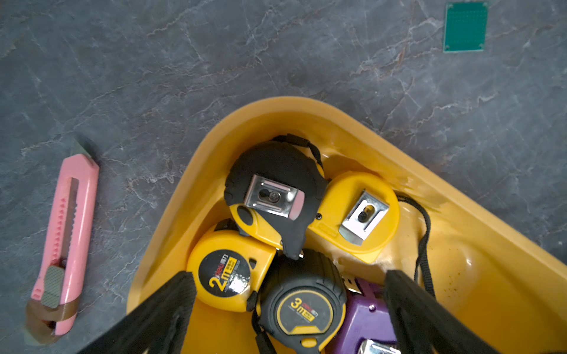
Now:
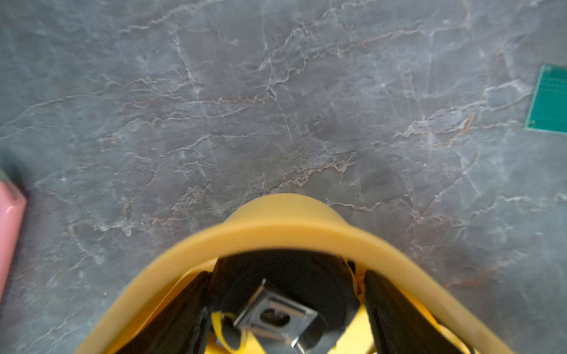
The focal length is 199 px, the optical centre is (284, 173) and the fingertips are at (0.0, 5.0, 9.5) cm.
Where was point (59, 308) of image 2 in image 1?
[130, 247]
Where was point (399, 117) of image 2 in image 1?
[351, 60]
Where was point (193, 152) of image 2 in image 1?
[209, 112]
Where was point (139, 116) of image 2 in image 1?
[168, 93]
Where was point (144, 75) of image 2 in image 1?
[168, 63]
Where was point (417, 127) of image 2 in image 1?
[365, 65]
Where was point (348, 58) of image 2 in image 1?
[307, 24]
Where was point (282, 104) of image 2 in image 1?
[266, 66]
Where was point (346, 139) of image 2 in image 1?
[316, 83]
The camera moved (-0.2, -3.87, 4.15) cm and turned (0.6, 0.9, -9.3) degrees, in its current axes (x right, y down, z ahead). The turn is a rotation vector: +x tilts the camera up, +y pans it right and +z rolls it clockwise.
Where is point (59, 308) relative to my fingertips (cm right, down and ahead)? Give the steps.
In image 1: (130, 247)
Lens distortion: small
With the camera's turn undone = (130, 247) rotated by (-0.6, -0.9, 9.3) degrees = (114, 224)
Shift in y = 224 − 308 = -84 px
Pixels from centre = 224 − 173 = 51 px
Depth = (focal length × move down − pixels from centre × move ahead) / shift = (199 × (-3.87) − 51 × 4.15) / (-84) = (-770.13 − 211.65) / (-84) = -981.78 / (-84) = 11.7 cm
Right of the camera ≈ -13.3 cm
Down from the camera ≈ 7.5 cm
From the fingertips = (right, down, depth) − fingertips = (-13.3, 7.5, 11.7) − (0.0, 5.0, 9.5) = (-13.3, 2.5, 2.2) cm
Would the fingertips close on that exact spot? no
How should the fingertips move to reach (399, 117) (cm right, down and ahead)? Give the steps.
In image 1: (351, 60)
Lens distortion: small, but non-square pixels can throw off triangulation
Estimated depth ≈ 10.2 cm
Right of the camera ≈ 5.9 cm
Down from the camera ≈ -2.7 cm
From the fingertips = (right, down, depth) − fingertips = (5.9, -2.7, 10.2) − (0.0, 5.0, 9.5) = (5.9, -7.7, 0.7) cm
Would the fingertips close on that exact spot? no
